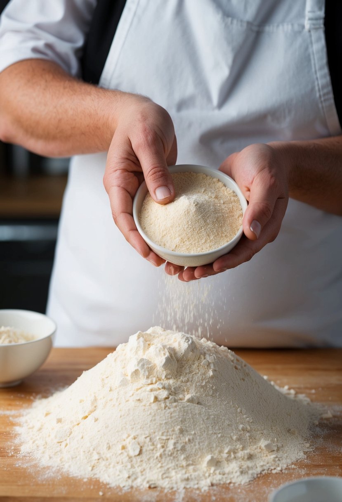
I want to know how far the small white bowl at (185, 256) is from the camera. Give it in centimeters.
86.4 cm
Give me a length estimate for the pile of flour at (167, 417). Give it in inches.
11.8 in
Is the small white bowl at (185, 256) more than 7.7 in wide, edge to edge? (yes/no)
no
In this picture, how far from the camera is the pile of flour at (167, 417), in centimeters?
85.7 cm
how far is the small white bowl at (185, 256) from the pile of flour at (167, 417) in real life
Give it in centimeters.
16.2 cm
